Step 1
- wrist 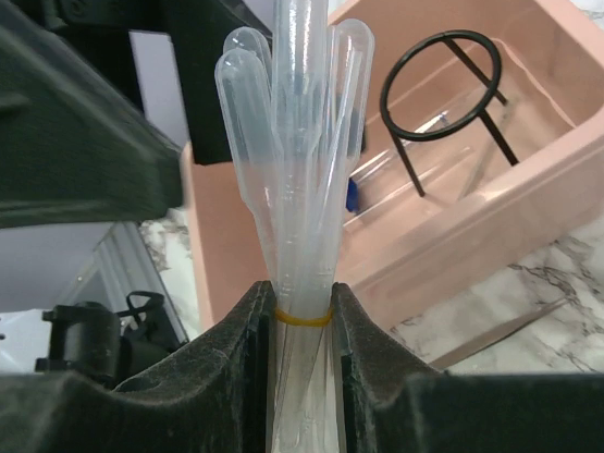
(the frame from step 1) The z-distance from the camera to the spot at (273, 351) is 13 centimeters.
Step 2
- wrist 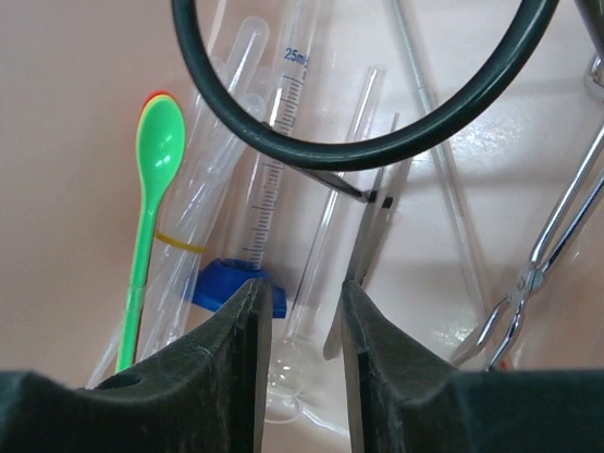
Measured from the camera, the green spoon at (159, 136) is 18 centimeters away.
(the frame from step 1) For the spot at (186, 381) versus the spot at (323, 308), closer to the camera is the spot at (186, 381).
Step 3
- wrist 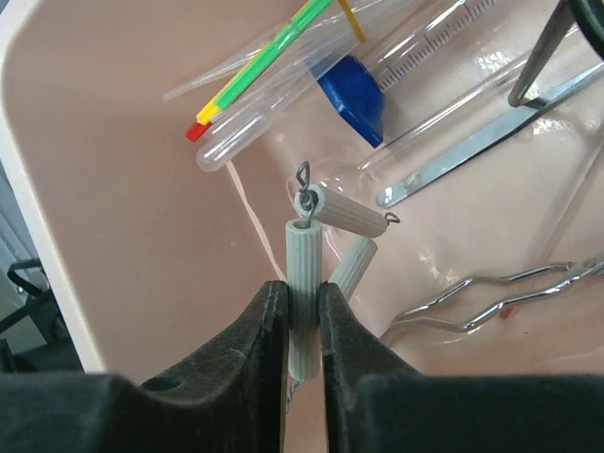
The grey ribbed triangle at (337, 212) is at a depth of 14 centimeters.
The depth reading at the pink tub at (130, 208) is 19 centimeters.
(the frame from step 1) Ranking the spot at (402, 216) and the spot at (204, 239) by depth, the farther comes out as the spot at (402, 216).
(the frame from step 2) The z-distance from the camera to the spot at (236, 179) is 23 centimeters.
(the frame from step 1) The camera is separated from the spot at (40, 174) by 10 centimeters.
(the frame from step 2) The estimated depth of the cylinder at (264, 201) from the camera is 23 centimeters.
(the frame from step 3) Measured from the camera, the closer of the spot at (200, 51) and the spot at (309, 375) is the spot at (309, 375).
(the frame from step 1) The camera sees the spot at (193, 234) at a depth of 37 centimeters.
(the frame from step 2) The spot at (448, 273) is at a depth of 21 centimeters.
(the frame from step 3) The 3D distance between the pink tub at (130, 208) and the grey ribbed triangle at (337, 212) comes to 9 centimeters.
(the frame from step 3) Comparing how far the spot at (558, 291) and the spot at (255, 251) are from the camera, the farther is the spot at (255, 251).
